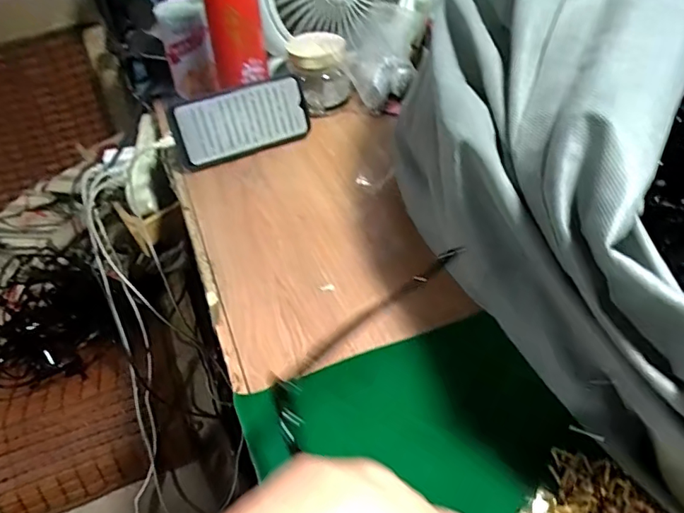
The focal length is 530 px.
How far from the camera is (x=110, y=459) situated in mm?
834

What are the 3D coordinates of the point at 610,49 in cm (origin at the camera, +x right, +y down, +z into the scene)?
(16.4, -12.6, 32.6)

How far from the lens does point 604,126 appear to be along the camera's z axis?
28.8 centimetres

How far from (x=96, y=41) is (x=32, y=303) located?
1.784 feet

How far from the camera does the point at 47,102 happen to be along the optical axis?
104.8 cm

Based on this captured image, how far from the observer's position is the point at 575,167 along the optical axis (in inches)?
11.85

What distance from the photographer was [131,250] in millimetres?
1022

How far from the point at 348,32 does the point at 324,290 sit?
16.57 inches

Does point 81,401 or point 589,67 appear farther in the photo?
point 81,401

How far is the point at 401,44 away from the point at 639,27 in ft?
1.49

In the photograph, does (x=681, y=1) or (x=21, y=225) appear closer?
(x=681, y=1)

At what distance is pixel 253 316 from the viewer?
0.48 meters

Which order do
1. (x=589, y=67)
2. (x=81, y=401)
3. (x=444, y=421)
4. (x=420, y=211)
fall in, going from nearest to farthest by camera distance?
1. (x=589, y=67)
2. (x=444, y=421)
3. (x=420, y=211)
4. (x=81, y=401)

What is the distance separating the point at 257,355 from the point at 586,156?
291 millimetres

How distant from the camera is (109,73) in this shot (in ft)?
3.62

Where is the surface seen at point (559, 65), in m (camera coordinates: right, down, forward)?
(0.148, -0.130, 0.363)

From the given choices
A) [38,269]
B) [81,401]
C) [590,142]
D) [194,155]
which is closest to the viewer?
[590,142]

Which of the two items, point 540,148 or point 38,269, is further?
point 38,269

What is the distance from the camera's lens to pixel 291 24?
73.5cm

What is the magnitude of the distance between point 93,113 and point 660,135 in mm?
1126

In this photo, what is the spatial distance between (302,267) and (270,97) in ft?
0.83

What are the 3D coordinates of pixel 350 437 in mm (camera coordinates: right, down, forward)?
(6, 135, 400)

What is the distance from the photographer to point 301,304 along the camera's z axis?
489mm
